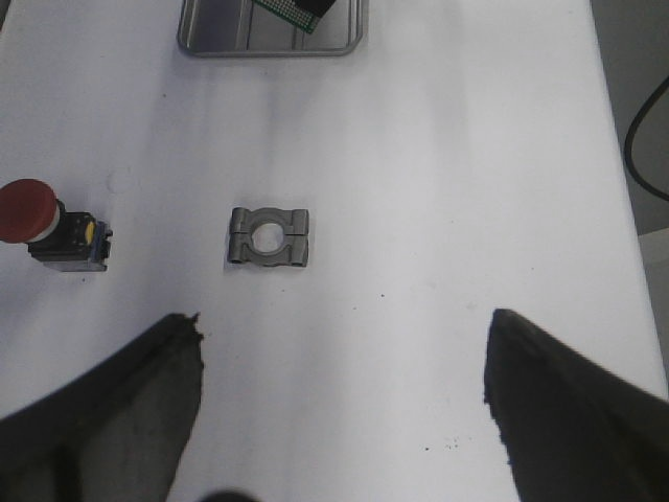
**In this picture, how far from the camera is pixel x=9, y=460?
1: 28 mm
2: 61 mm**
2

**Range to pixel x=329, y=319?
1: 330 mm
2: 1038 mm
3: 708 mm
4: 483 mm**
1

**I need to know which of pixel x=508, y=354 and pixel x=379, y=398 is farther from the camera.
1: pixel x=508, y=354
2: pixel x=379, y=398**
2

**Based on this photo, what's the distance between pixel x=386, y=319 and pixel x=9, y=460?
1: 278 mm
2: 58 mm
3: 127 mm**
1

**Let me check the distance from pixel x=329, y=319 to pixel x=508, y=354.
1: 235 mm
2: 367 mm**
1

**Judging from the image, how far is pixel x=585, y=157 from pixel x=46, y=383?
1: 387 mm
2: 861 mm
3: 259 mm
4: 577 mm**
1

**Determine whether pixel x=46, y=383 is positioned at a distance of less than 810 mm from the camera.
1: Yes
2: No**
1

